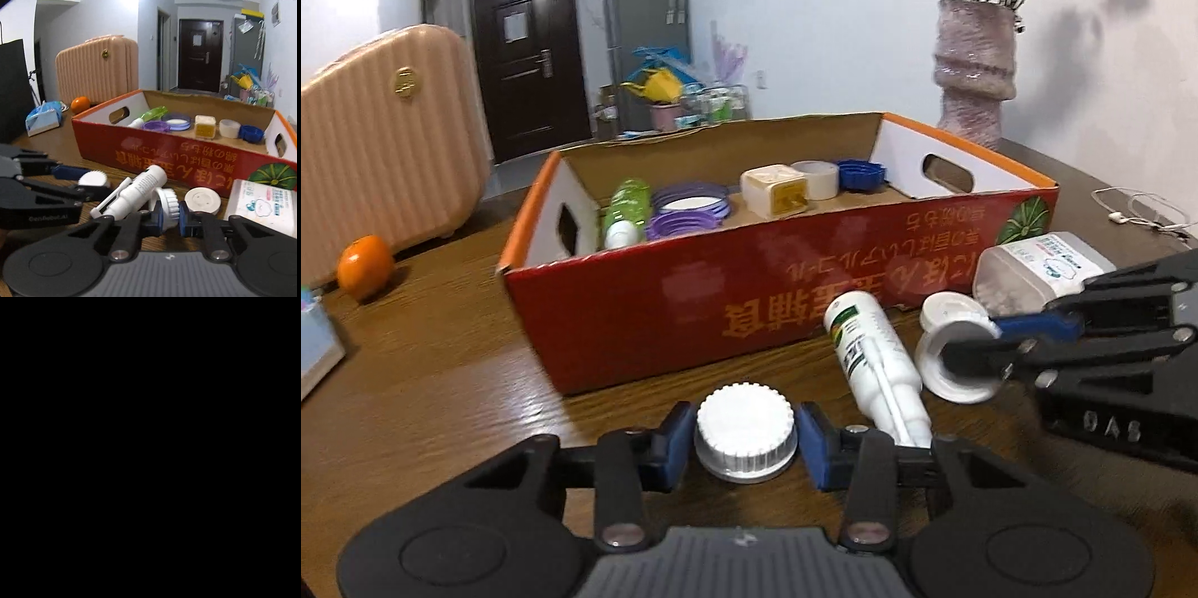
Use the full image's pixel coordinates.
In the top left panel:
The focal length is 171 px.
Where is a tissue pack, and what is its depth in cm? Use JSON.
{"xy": [43, 118], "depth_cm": 35.0}
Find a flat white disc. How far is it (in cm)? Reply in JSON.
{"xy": [203, 202], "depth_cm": 17.8}
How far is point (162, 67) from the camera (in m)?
3.29
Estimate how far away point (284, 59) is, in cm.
119.1
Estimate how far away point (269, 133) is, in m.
0.30
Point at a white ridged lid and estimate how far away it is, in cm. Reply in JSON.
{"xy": [168, 206], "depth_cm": 12.9}
